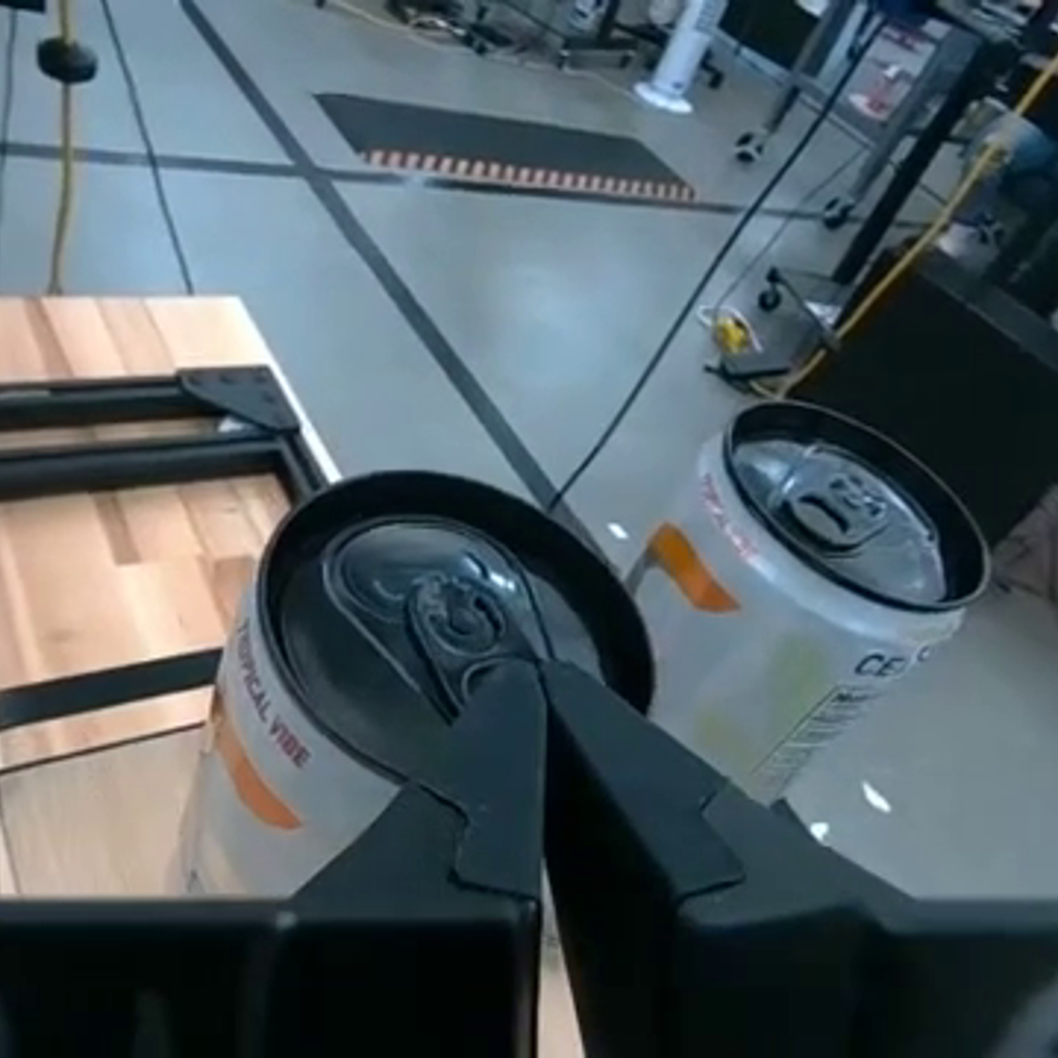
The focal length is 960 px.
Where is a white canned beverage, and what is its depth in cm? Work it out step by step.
Location: (806, 577)
Endpoints: (682, 485), (885, 688)
Span in the image = √((885 − 682)² + (688 − 485)²) = 287 px
True span ≈ 5.1 cm
Depth = focal length × true span / span in the image = 960 × 5.1 / 287 = 17.1 cm
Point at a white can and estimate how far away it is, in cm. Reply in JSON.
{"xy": [409, 548], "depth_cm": 13.6}
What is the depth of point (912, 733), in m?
1.852
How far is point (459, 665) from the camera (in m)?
0.125
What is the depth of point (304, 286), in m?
2.294
